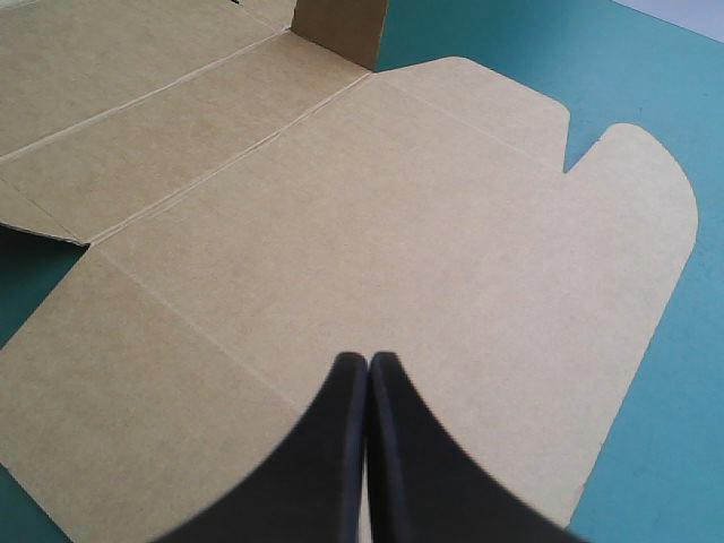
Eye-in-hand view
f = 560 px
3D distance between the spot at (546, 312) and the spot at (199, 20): 14.5 inches
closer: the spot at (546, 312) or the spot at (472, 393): the spot at (472, 393)
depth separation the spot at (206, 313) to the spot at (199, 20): 7.2 inches
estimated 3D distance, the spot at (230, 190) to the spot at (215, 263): 2.3 inches
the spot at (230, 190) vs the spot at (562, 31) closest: the spot at (230, 190)
